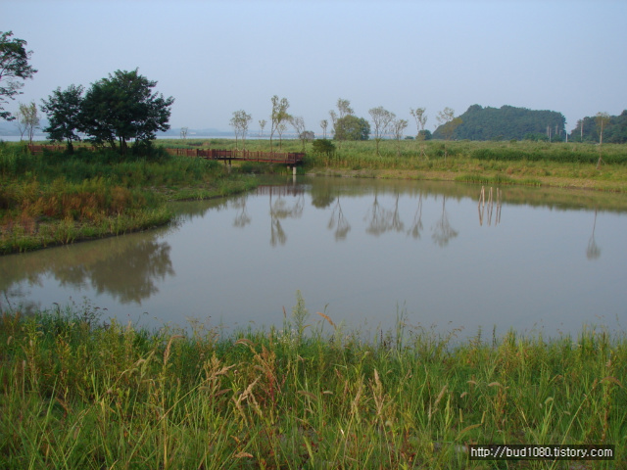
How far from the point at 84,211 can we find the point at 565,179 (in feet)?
69.3

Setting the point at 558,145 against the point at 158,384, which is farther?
the point at 558,145

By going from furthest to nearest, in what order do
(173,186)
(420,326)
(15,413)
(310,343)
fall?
(173,186)
(420,326)
(310,343)
(15,413)

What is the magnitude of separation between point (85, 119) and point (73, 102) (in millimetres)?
931

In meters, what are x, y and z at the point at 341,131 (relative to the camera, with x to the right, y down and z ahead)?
(3.01, -11.15, 51.94)

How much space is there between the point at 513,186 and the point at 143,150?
54.9 ft

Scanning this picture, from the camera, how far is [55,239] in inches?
334

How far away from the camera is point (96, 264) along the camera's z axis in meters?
7.47

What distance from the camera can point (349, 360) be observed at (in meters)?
3.51

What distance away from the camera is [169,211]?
40.5ft

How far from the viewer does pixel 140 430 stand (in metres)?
2.03

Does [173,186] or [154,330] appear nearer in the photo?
[154,330]

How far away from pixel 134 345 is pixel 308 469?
2.18m

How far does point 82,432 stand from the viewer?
1.92 meters

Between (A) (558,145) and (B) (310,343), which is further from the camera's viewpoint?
(A) (558,145)

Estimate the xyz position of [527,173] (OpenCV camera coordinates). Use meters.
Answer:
(10.90, -3.12, 24.50)

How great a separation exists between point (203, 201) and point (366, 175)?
13343mm

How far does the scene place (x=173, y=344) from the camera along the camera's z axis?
3451 mm

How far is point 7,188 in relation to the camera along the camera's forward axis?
988cm

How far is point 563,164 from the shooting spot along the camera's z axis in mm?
25031

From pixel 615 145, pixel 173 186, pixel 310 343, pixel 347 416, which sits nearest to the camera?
pixel 347 416

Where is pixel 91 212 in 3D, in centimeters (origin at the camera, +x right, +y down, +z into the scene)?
(-455, -45, 988)

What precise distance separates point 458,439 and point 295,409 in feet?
2.56
